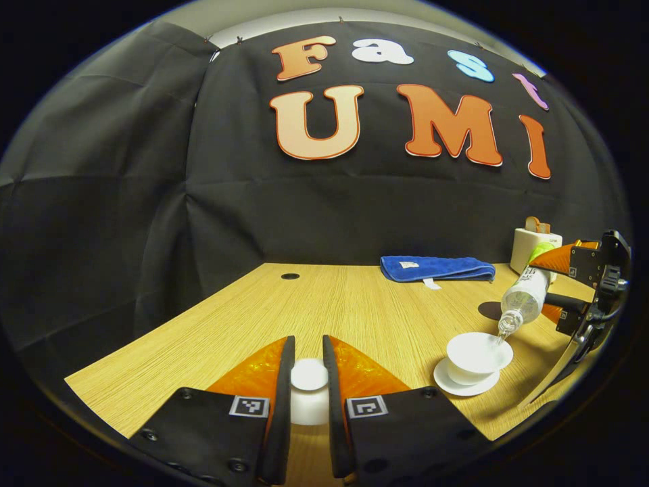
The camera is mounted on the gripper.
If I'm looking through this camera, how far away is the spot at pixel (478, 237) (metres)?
0.601 m
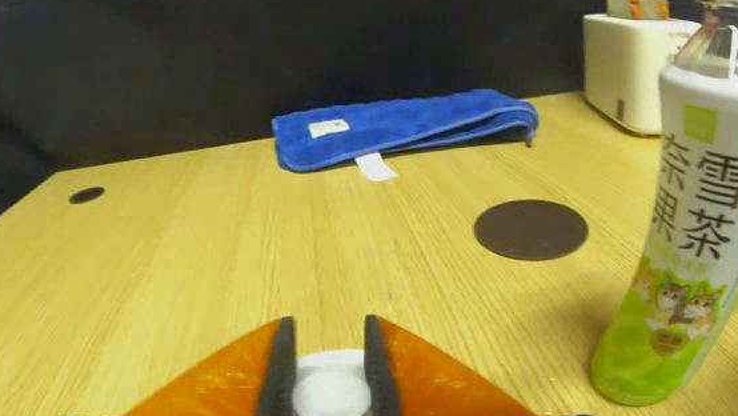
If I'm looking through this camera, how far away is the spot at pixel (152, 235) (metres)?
0.411 m
